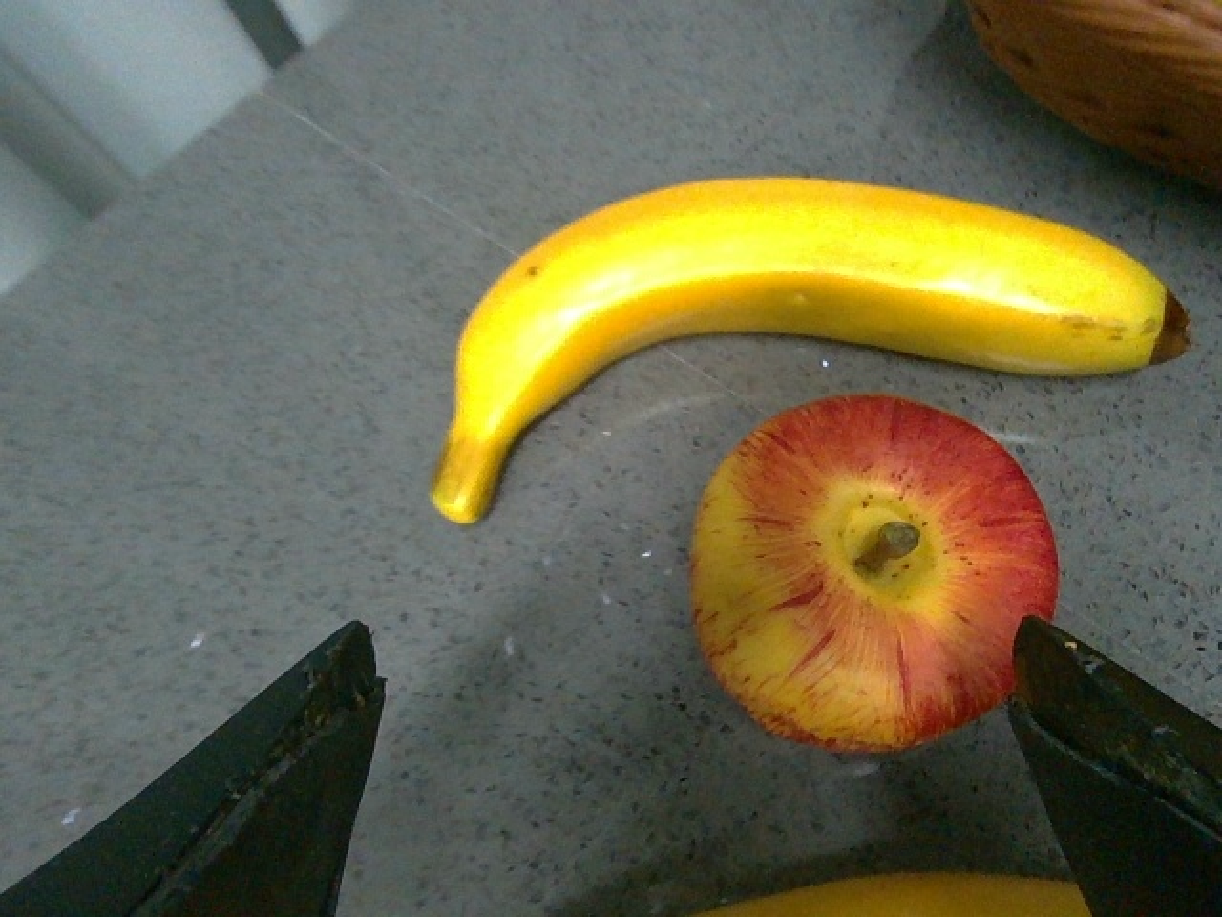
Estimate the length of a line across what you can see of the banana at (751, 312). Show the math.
True span ≈ 16.3 cm
Edge pixels: (456, 380), (1087, 235)
Apparent span = √((1087 − 456)² + (380 − 235)²) = 647 px
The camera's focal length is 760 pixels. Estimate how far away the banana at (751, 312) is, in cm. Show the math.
Distance from the camera = focal length × true span / apparent span = 760 × 16.3 / 647 = 19.1 cm
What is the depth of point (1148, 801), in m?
0.076
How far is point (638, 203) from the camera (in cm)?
20.9
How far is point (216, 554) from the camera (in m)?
0.231
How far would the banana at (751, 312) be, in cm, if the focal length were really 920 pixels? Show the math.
Distance from the camera = focal length × true span / apparent span = 920 × 16.3 / 647 = 23.2 cm
